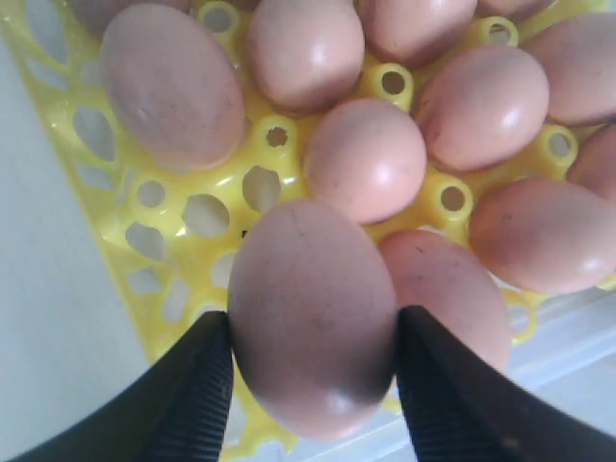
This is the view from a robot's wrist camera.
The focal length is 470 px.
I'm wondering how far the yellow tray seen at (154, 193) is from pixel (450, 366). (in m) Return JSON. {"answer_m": 0.122}
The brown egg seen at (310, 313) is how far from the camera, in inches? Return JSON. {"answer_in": 4.0}
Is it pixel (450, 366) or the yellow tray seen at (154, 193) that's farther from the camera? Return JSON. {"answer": "yellow tray seen at (154, 193)"}
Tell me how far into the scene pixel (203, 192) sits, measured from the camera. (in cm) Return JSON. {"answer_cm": 17.6}
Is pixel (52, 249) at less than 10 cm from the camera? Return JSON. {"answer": false}
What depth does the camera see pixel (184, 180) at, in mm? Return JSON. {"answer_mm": 172}
